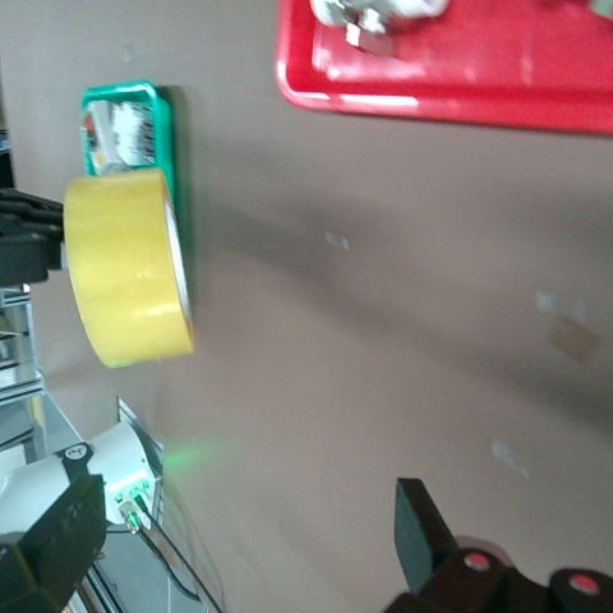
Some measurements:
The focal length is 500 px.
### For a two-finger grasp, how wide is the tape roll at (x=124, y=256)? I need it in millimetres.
54

